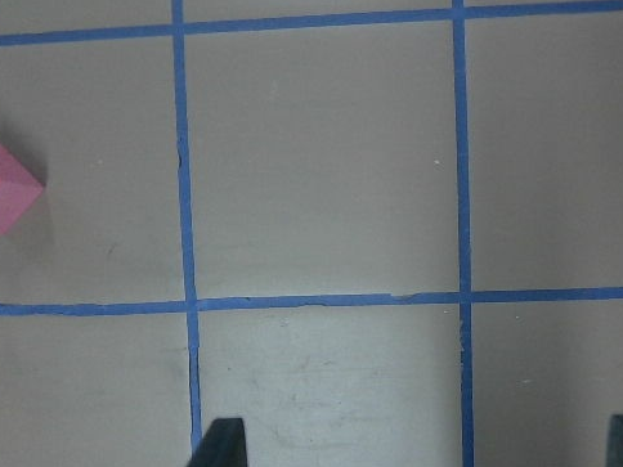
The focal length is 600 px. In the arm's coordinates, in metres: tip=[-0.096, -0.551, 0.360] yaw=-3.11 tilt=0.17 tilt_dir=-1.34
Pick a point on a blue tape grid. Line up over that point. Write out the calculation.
Blue tape grid: pixel (458, 12)
Where the gripper would land: (421, 313)
Gap right in the picture: about 0.034 m
Gap up in the picture: about 0.251 m
Picture right, in the arm's axes = (cos(yaw), sin(yaw)) = (cos(-3.11), sin(-3.11)) = (-1.000, -0.032)
Picture up, in the arm's axes = (-sin(yaw), cos(yaw)) = (0.032, -1.000)
Move = gap right * picture right + gap up * picture up = 0.034 * (-1.000, -0.032) + 0.251 * (0.032, -1.000) = (-0.026, -0.252) m
New position = tip + move = (-0.096, -0.551) + (-0.026, -0.252) = (-0.122, -0.803) m
Distance to move = sqrt((-0.026)^2 + (-0.252)^2) = 0.253 m
Lined up before moving (within 0.02 m)? 0.253 >= 0.02, so no
